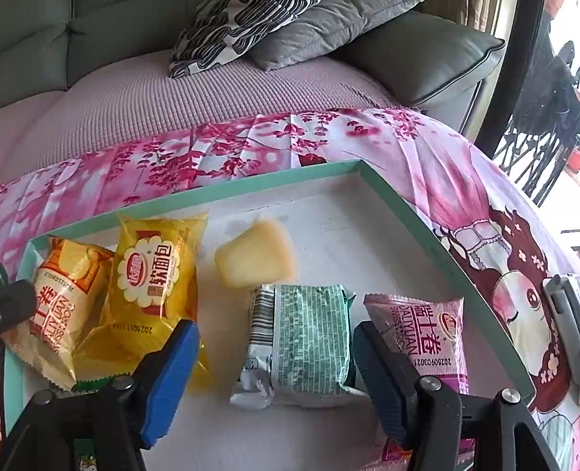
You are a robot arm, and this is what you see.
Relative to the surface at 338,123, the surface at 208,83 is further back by 0.056 metres.
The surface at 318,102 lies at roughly 0.400 metres from the camera.
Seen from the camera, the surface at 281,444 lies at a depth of 0.120 metres.
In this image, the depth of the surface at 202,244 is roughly 0.205 metres.
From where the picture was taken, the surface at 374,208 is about 0.234 metres away.
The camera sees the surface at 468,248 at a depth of 0.222 metres.
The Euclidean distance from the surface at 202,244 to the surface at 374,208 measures 0.138 metres.
